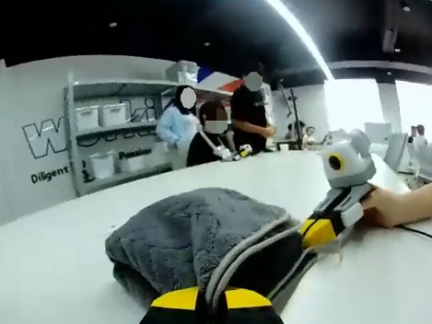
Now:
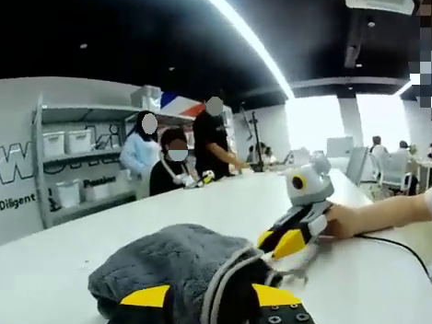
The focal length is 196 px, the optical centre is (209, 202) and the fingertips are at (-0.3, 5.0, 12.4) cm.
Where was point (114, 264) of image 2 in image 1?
[133, 226]
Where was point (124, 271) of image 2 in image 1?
[142, 232]
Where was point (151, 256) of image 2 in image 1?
[174, 217]
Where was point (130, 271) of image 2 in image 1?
[149, 234]
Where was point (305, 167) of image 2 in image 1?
[343, 143]
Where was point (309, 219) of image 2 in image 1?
[343, 207]
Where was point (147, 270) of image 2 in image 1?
[169, 233]
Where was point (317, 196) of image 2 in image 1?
[356, 178]
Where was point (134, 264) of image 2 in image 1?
[155, 226]
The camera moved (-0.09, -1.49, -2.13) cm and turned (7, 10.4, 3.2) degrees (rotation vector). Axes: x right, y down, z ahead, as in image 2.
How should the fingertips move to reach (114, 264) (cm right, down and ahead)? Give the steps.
In image 1: (133, 226)
Lens distortion: too large to triangulate
Estimated depth: about 17.3 cm
Right of the camera: about -9.5 cm
Down from the camera: about 6.3 cm
Offset = (right, down, depth) - fingertips = (-9.5, 6.3, 17.3) - (-0.3, 5.0, 12.4) = (-9.2, 1.3, 4.9) cm
Is that point where the fingertips would close? no
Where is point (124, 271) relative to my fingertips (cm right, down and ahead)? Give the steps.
In image 1: (142, 232)
Lens distortion: too large to triangulate
Estimated depth: about 16.2 cm
Right of the camera: about -7.9 cm
Down from the camera: about 6.4 cm
Offset = (right, down, depth) - fingertips = (-7.9, 6.4, 16.2) - (-0.3, 5.0, 12.4) = (-7.6, 1.4, 3.8) cm
Is that point where the fingertips would close? no
